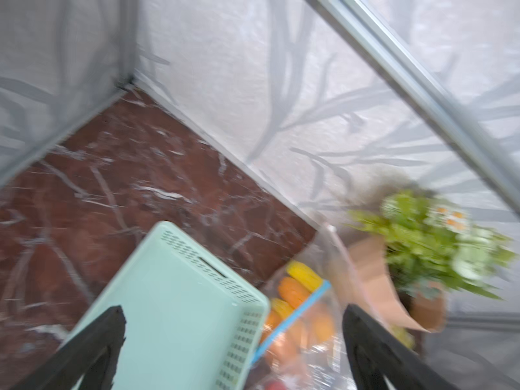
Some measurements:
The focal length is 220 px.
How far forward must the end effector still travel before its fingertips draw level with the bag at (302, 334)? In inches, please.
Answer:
around 8.7 inches
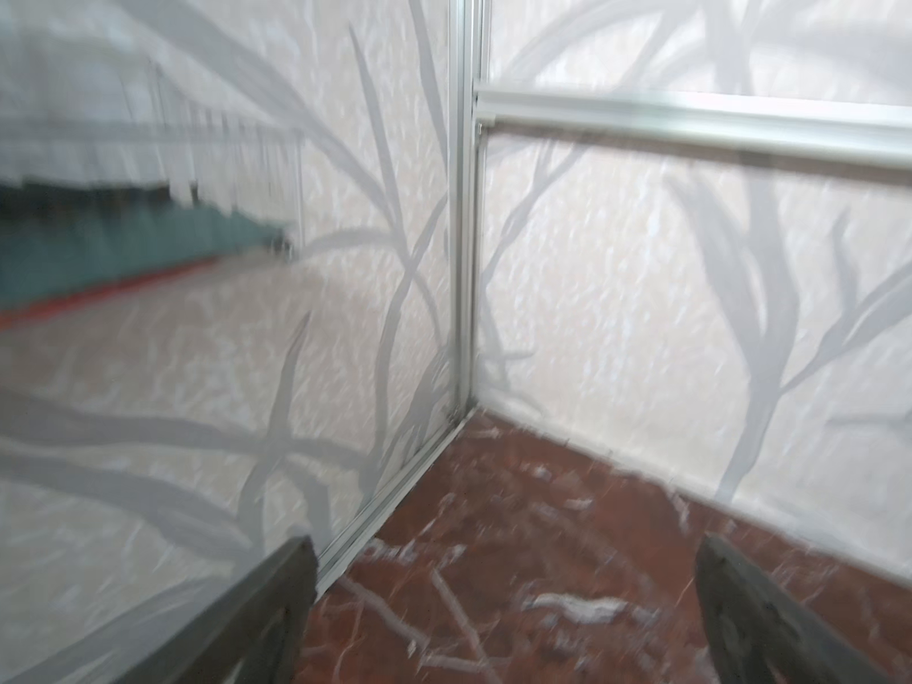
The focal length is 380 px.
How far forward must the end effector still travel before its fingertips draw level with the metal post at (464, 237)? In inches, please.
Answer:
around 17.4 inches
